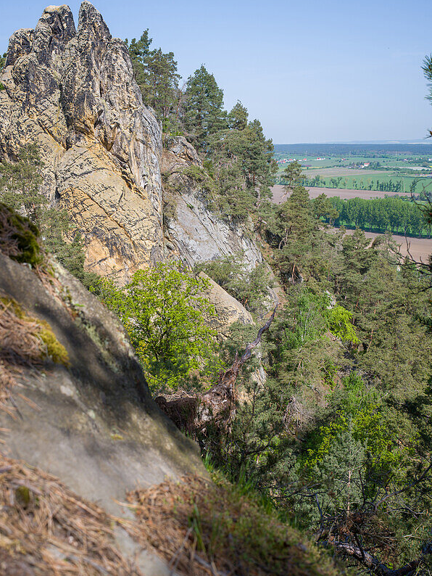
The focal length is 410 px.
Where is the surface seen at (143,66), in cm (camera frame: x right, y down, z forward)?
(-768, -2337, 4112)

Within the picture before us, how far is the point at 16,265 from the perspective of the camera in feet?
11.3

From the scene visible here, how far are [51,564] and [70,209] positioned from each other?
1080 inches

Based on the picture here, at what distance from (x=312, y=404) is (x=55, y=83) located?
27442 millimetres

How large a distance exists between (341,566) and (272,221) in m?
41.8

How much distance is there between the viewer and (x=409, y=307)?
112ft

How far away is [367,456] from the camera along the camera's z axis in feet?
71.1

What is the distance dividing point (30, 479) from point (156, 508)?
32.9 inches

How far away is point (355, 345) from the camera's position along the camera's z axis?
39517mm

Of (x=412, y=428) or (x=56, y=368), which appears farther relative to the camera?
(x=412, y=428)

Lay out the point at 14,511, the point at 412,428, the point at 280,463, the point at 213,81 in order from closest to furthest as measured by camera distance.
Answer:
the point at 14,511, the point at 280,463, the point at 412,428, the point at 213,81

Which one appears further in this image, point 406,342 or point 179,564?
point 406,342

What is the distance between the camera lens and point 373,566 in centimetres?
449

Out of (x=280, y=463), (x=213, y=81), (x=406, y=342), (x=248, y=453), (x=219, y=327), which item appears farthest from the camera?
(x=213, y=81)

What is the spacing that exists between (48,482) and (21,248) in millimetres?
2185

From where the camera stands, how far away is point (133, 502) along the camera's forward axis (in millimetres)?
2622

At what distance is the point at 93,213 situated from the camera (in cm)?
2696

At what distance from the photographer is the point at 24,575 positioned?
1866 mm

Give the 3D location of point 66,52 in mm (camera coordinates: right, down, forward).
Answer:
(-10893, -17140, 28066)

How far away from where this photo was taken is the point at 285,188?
48.4 metres

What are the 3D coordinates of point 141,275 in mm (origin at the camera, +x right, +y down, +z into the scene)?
(-3130, -562, 16905)

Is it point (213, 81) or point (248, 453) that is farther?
point (213, 81)

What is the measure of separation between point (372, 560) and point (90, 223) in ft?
84.0
